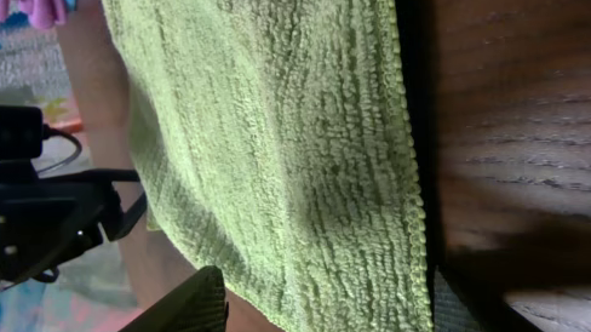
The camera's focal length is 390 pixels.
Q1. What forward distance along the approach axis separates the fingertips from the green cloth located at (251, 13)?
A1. Roughly 47 millimeters.

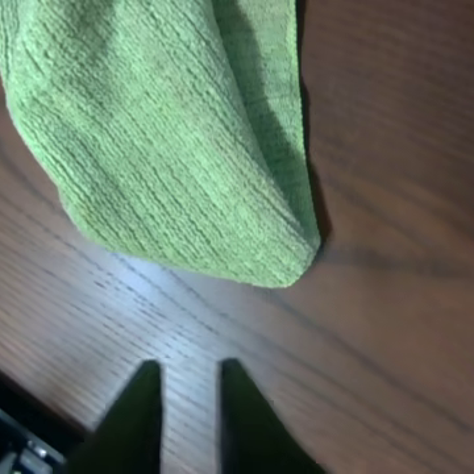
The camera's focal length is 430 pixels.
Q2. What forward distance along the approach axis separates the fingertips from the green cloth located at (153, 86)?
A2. Roughly 142 millimeters.

